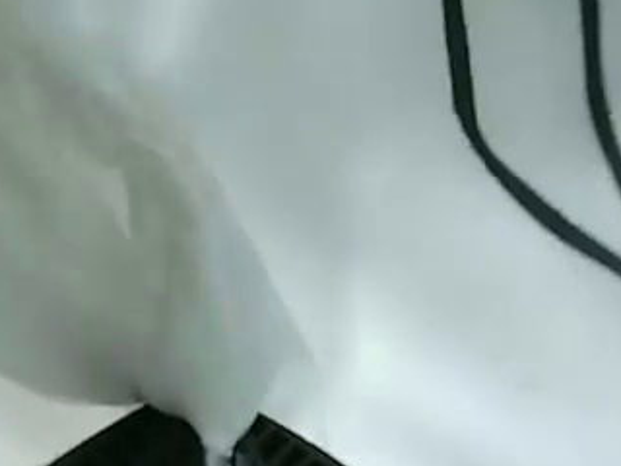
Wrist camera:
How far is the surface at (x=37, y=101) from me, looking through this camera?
It's 15 centimetres away.
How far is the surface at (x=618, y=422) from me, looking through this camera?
It's 18 centimetres away.
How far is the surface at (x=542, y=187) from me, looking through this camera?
It's 16 centimetres away.
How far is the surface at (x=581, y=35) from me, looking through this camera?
It's 15 centimetres away.
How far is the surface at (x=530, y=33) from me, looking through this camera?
It's 15 centimetres away.
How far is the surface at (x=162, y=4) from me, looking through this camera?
It's 14 centimetres away.
